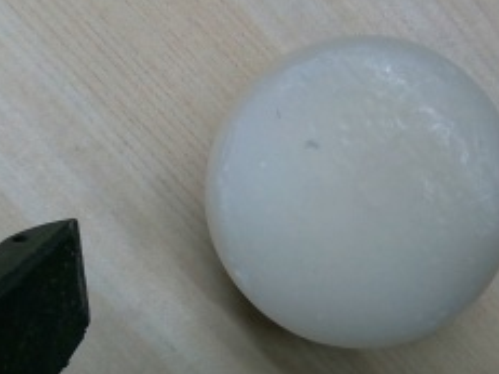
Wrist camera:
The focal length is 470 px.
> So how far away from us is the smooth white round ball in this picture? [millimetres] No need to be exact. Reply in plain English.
The distance between the lens and the smooth white round ball is 91 millimeters.
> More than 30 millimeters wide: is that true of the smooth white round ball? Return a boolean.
true
